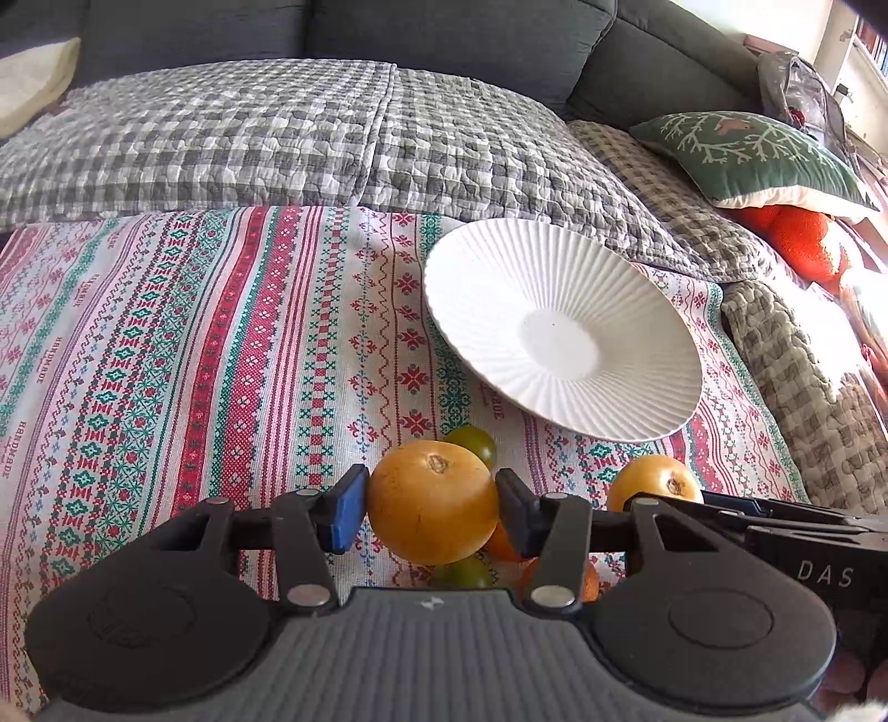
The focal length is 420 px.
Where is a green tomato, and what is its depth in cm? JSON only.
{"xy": [464, 432], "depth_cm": 21.2}
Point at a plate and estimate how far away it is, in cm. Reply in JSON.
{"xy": [544, 311], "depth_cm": 30.9}
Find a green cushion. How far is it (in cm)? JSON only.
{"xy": [744, 159], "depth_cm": 39.0}
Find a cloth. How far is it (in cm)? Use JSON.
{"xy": [245, 354], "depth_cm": 22.8}
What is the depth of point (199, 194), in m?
0.300
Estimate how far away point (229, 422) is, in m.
0.200
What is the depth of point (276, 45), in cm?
56.9
